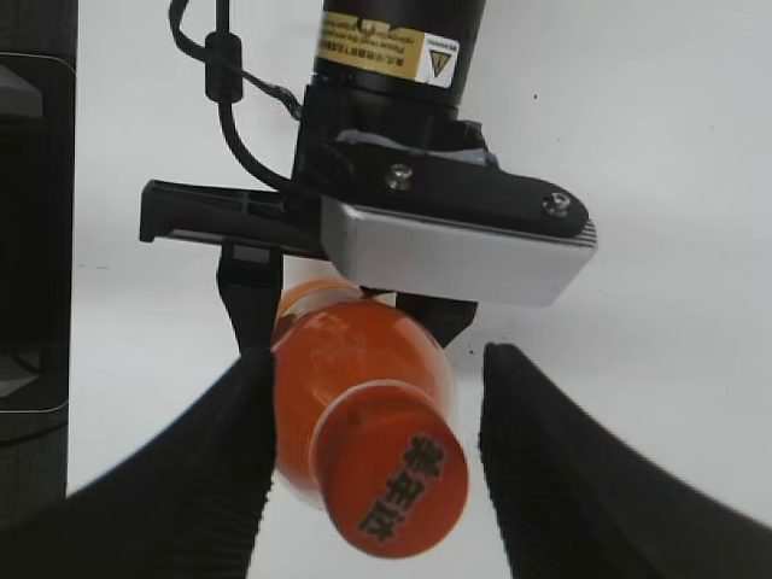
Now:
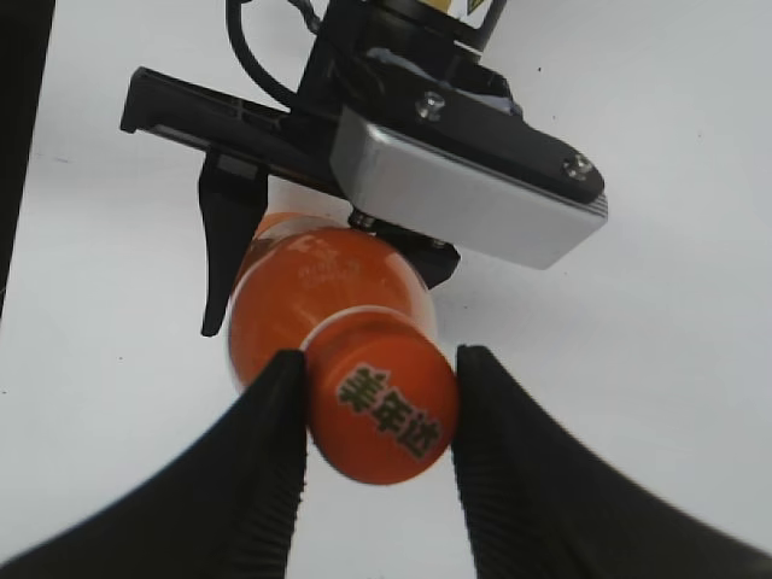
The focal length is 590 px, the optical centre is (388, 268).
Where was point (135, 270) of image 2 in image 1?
[182, 358]
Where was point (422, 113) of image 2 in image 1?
[392, 185]
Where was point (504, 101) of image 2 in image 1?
[479, 153]
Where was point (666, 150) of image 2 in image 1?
[677, 148]
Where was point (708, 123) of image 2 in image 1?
[715, 114]
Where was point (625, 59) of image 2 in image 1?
[616, 70]
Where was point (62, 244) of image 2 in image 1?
[113, 345]
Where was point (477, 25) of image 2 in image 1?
[446, 85]
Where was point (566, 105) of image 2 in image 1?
[565, 125]
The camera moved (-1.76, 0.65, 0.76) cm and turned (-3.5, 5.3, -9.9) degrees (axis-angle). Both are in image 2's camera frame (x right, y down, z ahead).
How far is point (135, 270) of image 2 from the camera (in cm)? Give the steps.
Match in image 1: (182, 358)
Lens distortion: small
With the camera's turn undone = (182, 358) rotated by (3.5, -5.3, 9.9) degrees = (110, 282)
Disparity in x = 110 − 135 = -25 px
Pixels from centre = 110 − 388 = -278 px
Depth = (focal length × move right − pixels from centre × move ahead) / disparity = (590 × (-1.76) − (-278) × 0.76) / (-25) = (-1038.4 − (-211.28)) / (-25) = -827.12 / (-25) = 33.1 cm
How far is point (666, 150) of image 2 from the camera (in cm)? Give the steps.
Match in image 1: (677, 148)
Lens distortion: small
With the camera's turn undone = (677, 148) rotated by (3.5, -5.3, 9.9) degrees = (634, 162)
Disparity in x = 634 − 666 = -32 px
Pixels from centre = 634 − 388 = 246 px
Depth = (focal length × move right − pixels from centre × move ahead) / disparity = (590 × (-1.76) − 246 × 0.76) / (-32) = (-1038.4 − 186.96) / (-32) = -1225.36 / (-32) = 38.3 cm
